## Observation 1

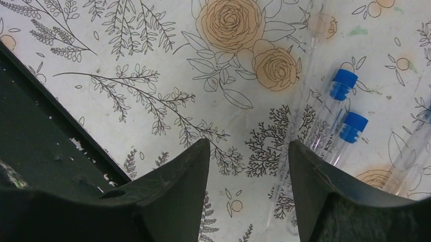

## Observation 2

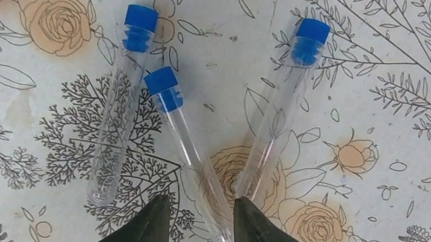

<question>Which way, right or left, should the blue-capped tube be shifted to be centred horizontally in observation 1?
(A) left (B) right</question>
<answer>A</answer>
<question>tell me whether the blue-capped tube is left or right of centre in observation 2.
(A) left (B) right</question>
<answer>A</answer>
